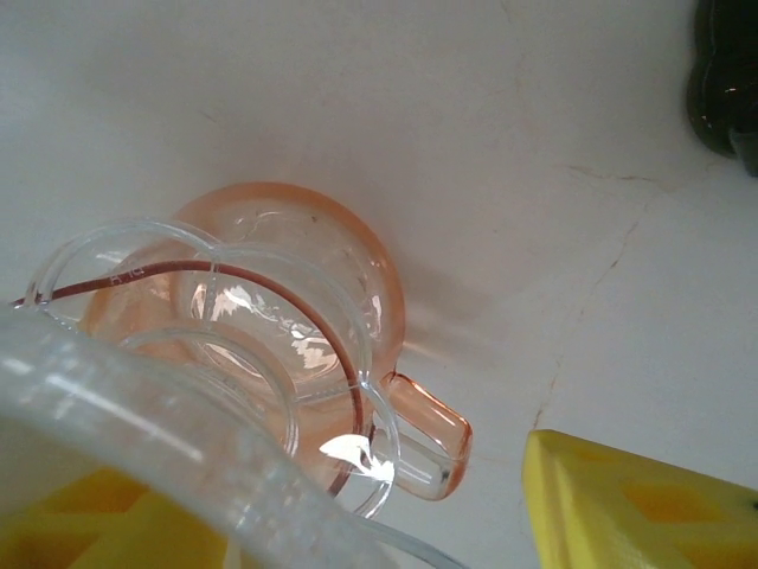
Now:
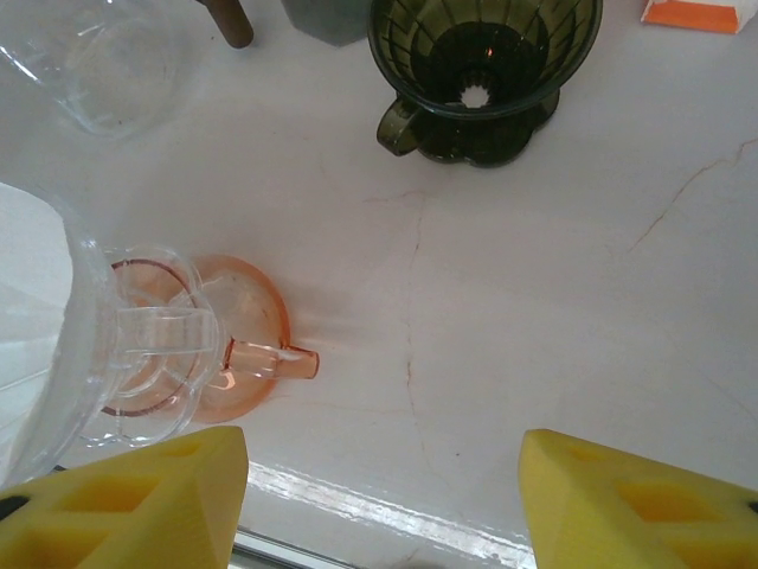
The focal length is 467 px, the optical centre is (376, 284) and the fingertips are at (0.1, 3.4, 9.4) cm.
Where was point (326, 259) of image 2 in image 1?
[475, 238]
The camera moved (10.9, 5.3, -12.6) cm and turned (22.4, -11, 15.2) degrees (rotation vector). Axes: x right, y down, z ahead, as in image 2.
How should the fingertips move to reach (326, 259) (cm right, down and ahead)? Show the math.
In image 1: (475, 238)
Lens distortion: small
With the camera's turn undone = (475, 238) rotated by (-22.4, 11, -15.2) degrees = (587, 386)
Shift in x = 587 − 326 = 261 px
Pixels from centre = 587 − 376 = 211 px
Depth = (focal length × move right − pixels from centre × move ahead) ÷ shift = (467 × 10.9 − 211 × (-12.6)) ÷ 261 = (5090.3 − (-2658.6)) ÷ 261 = 7748.9 ÷ 261 = 29.7 cm
Right of the camera = (x − centre x) × depth ÷ focal length = (326 − 376) × 29.7 ÷ 467 = -3.2 cm
Down from the camera = (y − centre y) × depth ÷ focal length = (259 − 284) × 29.7 ÷ 467 = -1.6 cm
From the fingertips = (right, down, depth) − fingertips = (-3.2, -1.6, 29.7) − (0.1, 3.4, 9.4) = (-3.3, -5.0, 20.3) cm
Would the fingertips close on that exact spot? no
